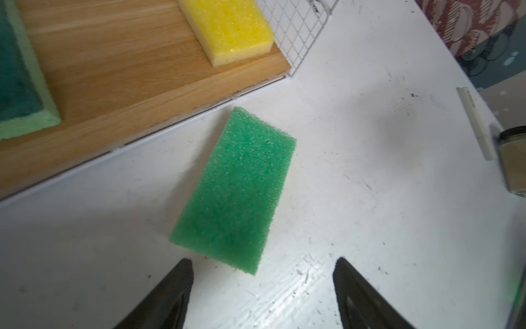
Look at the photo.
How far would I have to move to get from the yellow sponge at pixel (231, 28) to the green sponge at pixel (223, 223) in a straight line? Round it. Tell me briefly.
Around 0.16 m, point to point.
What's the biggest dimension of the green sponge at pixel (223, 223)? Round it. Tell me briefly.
Best guess, 0.11 m.
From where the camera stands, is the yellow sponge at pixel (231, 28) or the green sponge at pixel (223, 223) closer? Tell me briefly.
Pretty sure it's the green sponge.
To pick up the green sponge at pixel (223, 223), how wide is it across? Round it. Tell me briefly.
Close to 0.07 m.
